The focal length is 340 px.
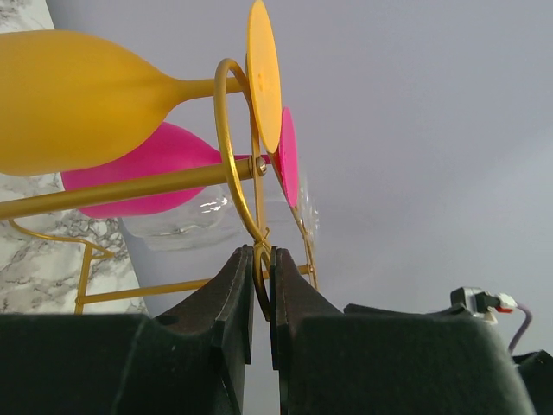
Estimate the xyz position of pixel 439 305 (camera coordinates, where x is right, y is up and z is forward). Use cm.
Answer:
(28.7, -16.8, 60.3)

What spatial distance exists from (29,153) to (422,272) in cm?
57.5

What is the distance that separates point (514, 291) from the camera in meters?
0.573

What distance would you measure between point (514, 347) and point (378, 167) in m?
0.403

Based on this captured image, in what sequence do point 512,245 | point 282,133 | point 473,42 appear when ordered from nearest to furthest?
point 282,133
point 473,42
point 512,245

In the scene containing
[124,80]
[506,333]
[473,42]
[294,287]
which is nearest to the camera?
[294,287]

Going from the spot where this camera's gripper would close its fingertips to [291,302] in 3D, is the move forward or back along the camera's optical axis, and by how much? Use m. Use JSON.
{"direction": "back", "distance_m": 0.065}

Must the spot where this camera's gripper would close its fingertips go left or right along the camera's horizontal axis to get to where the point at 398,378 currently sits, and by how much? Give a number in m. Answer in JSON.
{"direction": "right", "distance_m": 0.017}

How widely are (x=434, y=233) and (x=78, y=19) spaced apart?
657 mm

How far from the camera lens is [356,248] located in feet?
1.922

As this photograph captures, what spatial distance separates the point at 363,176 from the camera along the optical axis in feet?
1.782

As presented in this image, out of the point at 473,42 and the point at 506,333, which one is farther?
the point at 506,333

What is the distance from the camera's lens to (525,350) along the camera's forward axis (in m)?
0.608

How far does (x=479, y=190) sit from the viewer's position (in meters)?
0.522

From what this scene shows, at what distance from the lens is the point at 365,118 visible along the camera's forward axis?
51.6 cm

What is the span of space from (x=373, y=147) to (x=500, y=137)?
0.182m

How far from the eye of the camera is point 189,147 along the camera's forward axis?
251mm

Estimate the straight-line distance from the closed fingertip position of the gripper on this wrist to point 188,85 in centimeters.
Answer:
10.0

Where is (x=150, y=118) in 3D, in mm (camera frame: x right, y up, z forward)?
(-71, 51, 186)

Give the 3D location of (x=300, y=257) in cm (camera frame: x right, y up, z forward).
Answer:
(3.5, -7.6, 56.5)

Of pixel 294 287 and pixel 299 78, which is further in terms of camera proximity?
pixel 299 78

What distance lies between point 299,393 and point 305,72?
532 mm

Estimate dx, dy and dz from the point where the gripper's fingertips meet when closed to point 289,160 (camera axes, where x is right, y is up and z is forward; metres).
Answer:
(0.014, 0.055, 0.088)

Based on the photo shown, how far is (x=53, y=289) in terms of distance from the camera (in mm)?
435

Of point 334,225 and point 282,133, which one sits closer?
point 282,133

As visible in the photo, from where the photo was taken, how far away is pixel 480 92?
18.86 inches

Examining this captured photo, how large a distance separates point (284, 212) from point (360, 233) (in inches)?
5.56
